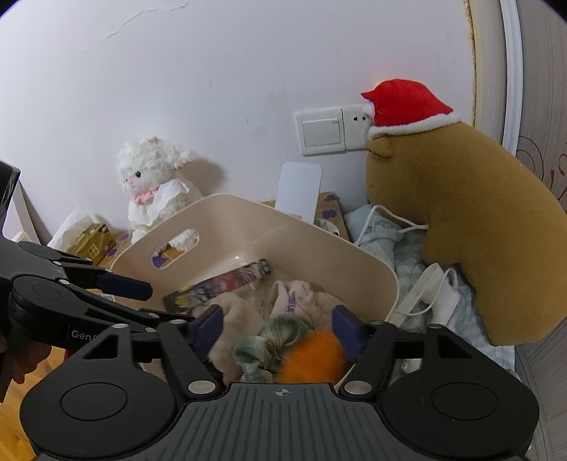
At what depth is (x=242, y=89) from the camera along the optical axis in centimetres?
40.7

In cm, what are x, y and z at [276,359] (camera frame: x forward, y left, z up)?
(19.6, 0.4, -8.7)

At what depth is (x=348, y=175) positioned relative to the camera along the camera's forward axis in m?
0.521

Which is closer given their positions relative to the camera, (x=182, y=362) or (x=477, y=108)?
(x=182, y=362)

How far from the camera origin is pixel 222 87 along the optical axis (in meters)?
0.402

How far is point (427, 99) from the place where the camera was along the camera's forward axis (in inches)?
12.00

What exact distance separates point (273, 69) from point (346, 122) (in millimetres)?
165

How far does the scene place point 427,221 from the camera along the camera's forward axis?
1.105ft

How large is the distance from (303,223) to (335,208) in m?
0.247

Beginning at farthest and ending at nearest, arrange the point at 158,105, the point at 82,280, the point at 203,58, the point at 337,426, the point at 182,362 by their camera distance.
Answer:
the point at 158,105 > the point at 203,58 > the point at 82,280 > the point at 182,362 > the point at 337,426

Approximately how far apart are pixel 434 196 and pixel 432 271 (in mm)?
102

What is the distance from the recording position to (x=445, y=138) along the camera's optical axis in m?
0.290

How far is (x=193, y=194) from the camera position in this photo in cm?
47.0

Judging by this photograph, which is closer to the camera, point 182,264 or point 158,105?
point 182,264

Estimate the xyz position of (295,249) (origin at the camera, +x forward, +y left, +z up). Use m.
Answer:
(0.310, -0.016, 0.000)

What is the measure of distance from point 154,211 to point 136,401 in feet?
1.421

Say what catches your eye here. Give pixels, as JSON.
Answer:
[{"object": "long printed cardboard box", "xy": [218, 282]}]

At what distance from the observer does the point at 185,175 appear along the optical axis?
20.14 inches
